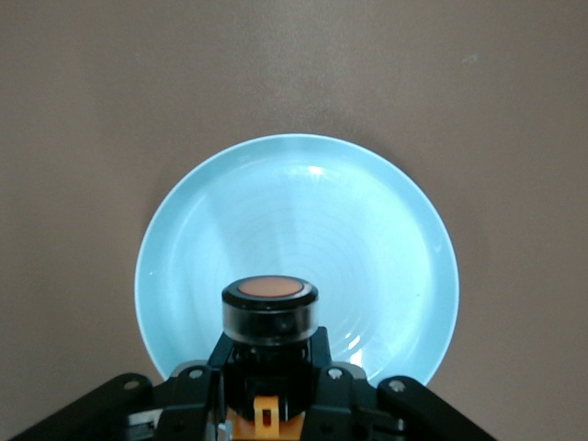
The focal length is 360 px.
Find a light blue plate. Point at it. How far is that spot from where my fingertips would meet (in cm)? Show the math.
Where the fingertips would meet: at (274, 359), depth ≈ 16.4 cm
Light blue plate: at (310, 207), depth ≈ 21.1 cm
Forward = object depth - fingertip depth = 21.1 - 16.4 = 4.7 cm
Right of the fingertips ≈ 1.9 cm
Down from the fingertips ≈ -7.2 cm
Straight-line distance = √(forward² + right² + down²) = √(4.7² + 1.9² + (-7.2)²) = 8.8 cm
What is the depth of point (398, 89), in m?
0.207
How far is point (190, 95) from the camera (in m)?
0.207
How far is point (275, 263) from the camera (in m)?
0.216
